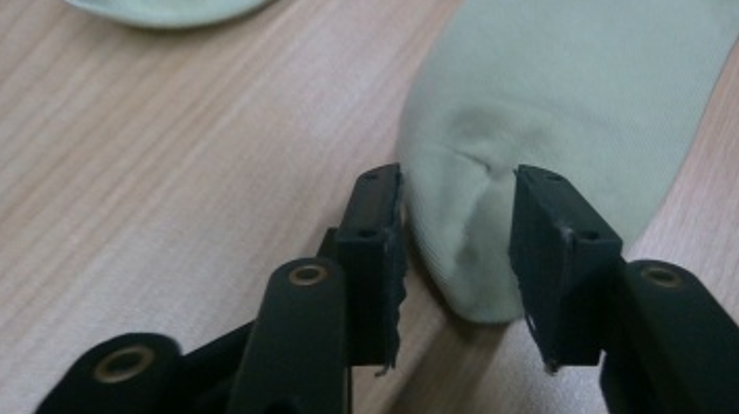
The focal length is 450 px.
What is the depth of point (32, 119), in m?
0.12
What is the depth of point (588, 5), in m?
0.14
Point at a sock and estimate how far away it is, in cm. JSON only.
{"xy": [567, 78], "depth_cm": 12.7}
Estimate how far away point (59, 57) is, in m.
0.13
